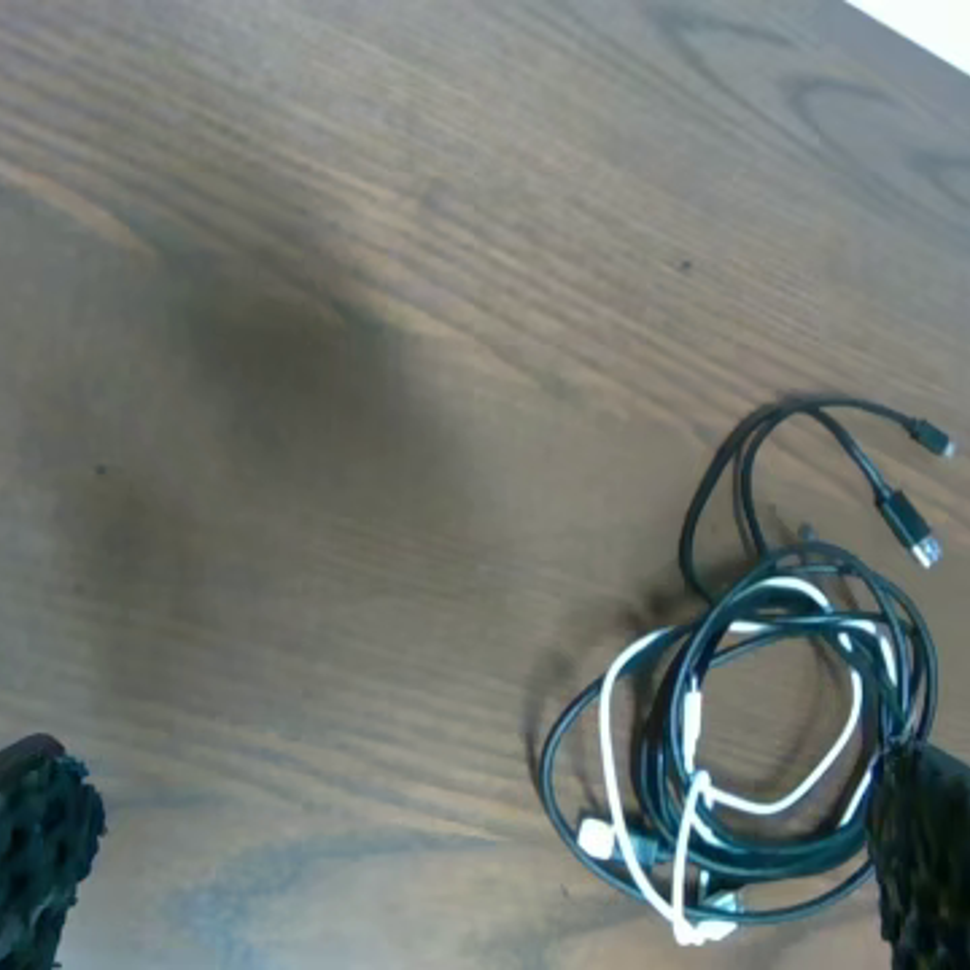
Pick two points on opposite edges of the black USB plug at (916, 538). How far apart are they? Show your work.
Real size ~ 4.2 cm
Opposite edges: (887, 493), (933, 563)
Size in pixels = sqrt((933 - 887)**2 + (563 - 493)**2) = 84 px
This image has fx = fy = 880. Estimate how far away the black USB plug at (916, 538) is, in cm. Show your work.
Depth = focal length * real size / size in pixels = 880 * 4.2 / 84 = 44.0 cm
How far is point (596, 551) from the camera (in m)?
0.37
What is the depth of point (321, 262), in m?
0.35
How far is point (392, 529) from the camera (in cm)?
33.4
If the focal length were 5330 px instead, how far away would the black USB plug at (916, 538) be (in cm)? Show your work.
Depth = focal length * real size / size in pixels = 5330 * 4.2 / 84 = 266.5 cm
